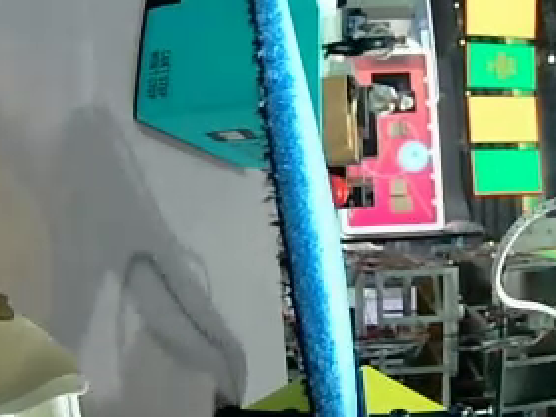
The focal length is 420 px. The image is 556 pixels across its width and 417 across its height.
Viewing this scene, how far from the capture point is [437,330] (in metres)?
2.450

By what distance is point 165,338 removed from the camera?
1.433ft

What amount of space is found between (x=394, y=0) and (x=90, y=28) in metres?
6.565

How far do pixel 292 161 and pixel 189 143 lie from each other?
0.477m

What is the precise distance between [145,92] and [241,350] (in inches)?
17.55

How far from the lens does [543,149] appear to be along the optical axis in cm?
575.3

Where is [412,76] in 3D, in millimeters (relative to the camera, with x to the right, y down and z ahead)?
(1947, -2006, 5866)

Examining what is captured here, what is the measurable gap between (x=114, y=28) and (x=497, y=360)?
104.26 inches

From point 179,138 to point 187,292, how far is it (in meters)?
0.185

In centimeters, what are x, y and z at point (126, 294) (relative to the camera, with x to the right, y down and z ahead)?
(-14.6, 7.9, 37.4)

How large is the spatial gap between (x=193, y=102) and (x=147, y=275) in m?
0.177

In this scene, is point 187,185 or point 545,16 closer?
point 187,185

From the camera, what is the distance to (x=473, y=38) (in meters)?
5.863

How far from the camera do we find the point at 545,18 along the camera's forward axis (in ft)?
18.040

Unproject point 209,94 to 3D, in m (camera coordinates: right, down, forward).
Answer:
(-0.067, -0.106, 0.384)

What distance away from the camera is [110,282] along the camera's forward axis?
0.352 metres

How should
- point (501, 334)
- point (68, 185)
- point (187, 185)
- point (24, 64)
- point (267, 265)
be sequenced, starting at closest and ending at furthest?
point (24, 64), point (68, 185), point (187, 185), point (267, 265), point (501, 334)

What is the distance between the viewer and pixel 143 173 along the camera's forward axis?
1.383 ft

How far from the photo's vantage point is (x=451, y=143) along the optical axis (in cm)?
600.8

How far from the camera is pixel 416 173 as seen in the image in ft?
19.406

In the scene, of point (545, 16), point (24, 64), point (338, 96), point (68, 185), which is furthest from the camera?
point (545, 16)

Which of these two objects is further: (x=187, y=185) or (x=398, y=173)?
(x=398, y=173)

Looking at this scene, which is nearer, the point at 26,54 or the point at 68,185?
the point at 26,54
